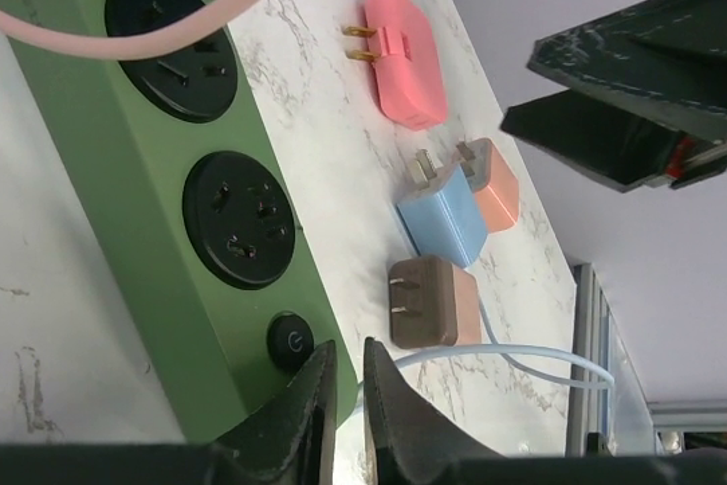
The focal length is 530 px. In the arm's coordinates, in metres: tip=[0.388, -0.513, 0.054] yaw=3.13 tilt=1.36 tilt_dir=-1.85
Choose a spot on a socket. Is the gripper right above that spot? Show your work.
Socket: pixel (240, 225)
Going straight down, the gripper lands at: (257, 370)
Error right in the picture ≈ -0.037 m
Error up in the picture ≈ 0.027 m
Picture right, in the arm's axes = (cos(yaw), sin(yaw)) = (cos(3.13), sin(3.13)) = (-1.000, 0.012)
Picture up, in the arm's axes = (-sin(yaw), cos(yaw)) = (-0.012, -1.000)
Move = error right × picture right + error up × picture up = -0.037 × (-1.000, 0.012) + 0.027 × (-0.012, -1.000) = (0.037, -0.027) m
New position = tip + move = (0.388, -0.513) + (0.037, -0.027) = (0.425, -0.540) m
Distance to move = √(0.037² + (-0.027)²) = 0.046 m
Lined up (within 0.02 m)? 0.046 ≥ 0.02, so no
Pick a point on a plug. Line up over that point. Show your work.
Plug: pixel (433, 297)
Going straight down, the gripper lands at: (257, 370)
Error right in the picture ≈ 0.079 m
Error up in the picture ≈ 0.041 m
Picture right, in the arm's axes = (cos(yaw), sin(yaw)) = (cos(3.13), sin(3.13)) = (-1.000, 0.012)
Picture up, in the arm's axes = (-sin(yaw), cos(yaw)) = (-0.012, -1.000)
Move = error right × picture right + error up × picture up = 0.079 × (-1.000, 0.012) + 0.041 × (-0.012, -1.000) = (-0.079, -0.040) m
New position = tip + move = (0.388, -0.513) + (-0.079, -0.040) = (0.309, -0.553) m
Distance to move = √((-0.079)² + (-0.040)²) = 0.089 m
Lined up already (within 0.02 m)? 0.089 ≥ 0.02, so no
